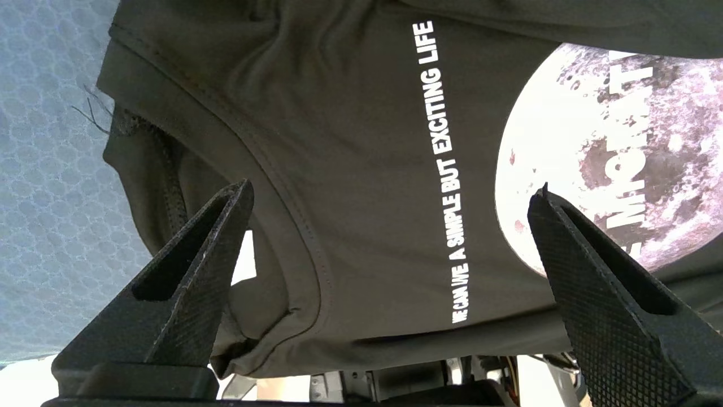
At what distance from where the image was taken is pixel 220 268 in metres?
0.10

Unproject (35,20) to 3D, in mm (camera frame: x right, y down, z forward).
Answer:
(-123, -71, 139)

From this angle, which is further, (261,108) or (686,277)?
(686,277)

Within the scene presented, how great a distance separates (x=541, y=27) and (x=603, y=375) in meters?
0.13

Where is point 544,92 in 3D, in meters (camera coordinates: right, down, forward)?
(0.082, -0.052, 0.163)

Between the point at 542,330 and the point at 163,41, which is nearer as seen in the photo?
the point at 163,41

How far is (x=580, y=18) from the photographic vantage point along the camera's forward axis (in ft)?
0.48

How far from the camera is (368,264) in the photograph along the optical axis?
0.18 meters

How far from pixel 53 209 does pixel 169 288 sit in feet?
0.37

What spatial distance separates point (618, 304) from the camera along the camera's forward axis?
7.9cm

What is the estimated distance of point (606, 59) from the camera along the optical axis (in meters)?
0.16

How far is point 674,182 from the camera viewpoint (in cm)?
18.4

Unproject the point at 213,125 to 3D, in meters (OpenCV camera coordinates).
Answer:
(-0.058, -0.033, 0.144)

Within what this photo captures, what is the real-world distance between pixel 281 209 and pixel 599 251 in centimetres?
12.0

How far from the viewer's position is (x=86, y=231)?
0.521 ft

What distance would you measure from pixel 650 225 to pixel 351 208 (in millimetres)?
157

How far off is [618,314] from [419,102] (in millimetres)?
109

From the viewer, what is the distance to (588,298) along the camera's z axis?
90 mm

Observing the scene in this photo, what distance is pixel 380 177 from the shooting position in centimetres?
16.6

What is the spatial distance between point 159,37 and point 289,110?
0.167 ft

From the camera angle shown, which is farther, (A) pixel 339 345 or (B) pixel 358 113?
(A) pixel 339 345
